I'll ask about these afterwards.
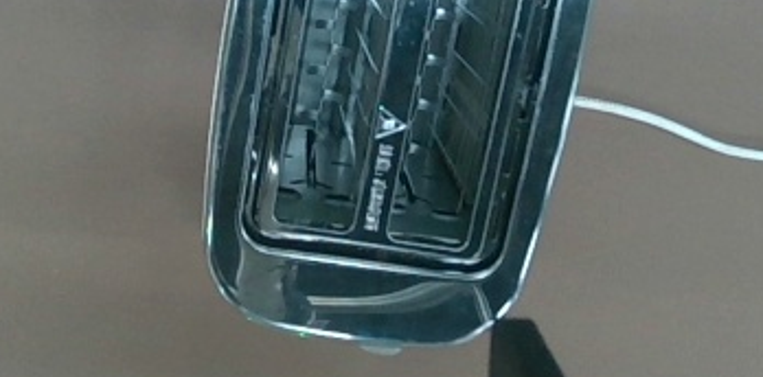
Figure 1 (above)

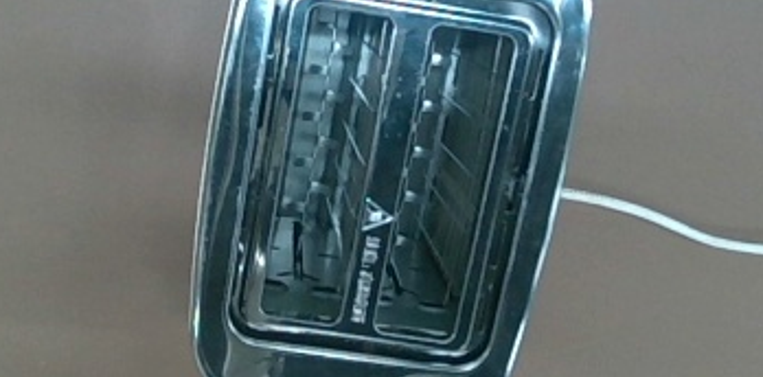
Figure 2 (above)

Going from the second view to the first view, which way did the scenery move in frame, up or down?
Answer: Up.
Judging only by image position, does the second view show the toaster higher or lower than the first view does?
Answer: Lower.
